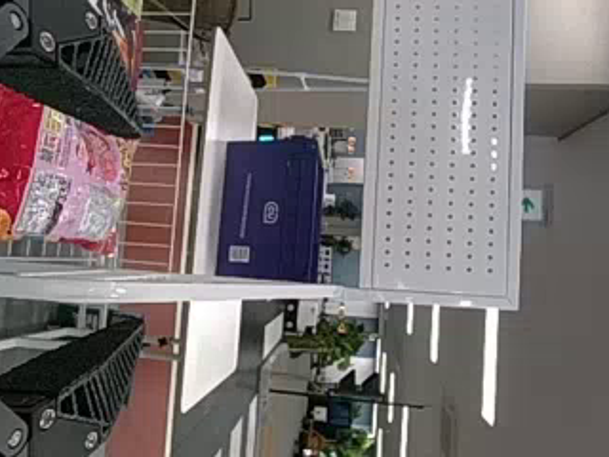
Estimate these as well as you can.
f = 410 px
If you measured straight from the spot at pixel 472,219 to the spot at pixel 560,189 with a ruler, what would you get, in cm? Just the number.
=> 281.8
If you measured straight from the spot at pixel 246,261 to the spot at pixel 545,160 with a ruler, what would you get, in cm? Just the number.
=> 266.7
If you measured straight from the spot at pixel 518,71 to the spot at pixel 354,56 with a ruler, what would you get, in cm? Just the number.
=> 190.9
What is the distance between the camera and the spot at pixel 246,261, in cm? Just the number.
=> 139.3
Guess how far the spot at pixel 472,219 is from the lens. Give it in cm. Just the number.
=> 50.5
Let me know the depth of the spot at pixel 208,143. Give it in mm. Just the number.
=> 1295
